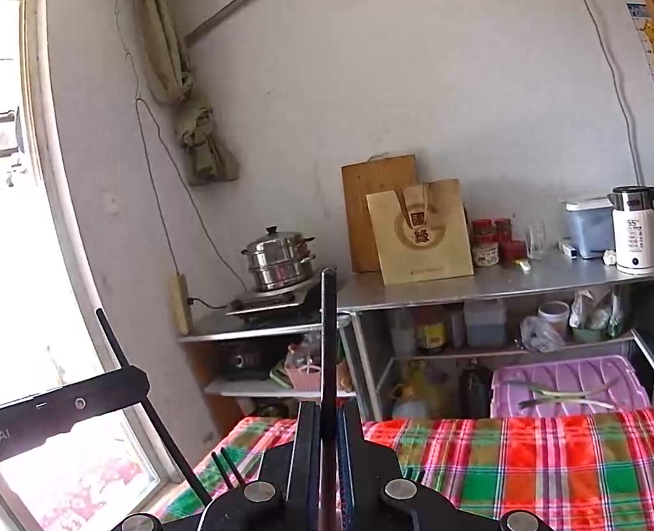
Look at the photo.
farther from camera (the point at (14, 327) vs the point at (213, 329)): point at (14, 327)
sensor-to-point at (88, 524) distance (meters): 1.24
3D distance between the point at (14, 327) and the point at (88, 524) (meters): 1.34
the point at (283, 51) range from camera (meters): 1.56
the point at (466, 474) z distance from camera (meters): 0.43
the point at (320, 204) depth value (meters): 1.68
